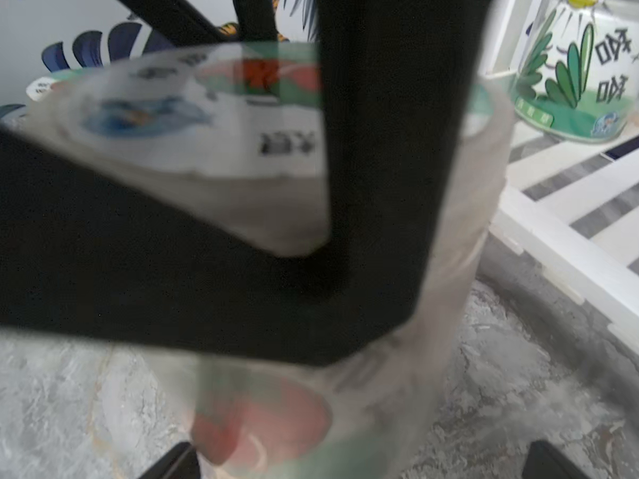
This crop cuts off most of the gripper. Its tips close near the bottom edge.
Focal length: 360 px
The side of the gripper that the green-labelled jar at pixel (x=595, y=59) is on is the right.
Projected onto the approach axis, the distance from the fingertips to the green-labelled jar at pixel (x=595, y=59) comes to 0.177 meters.
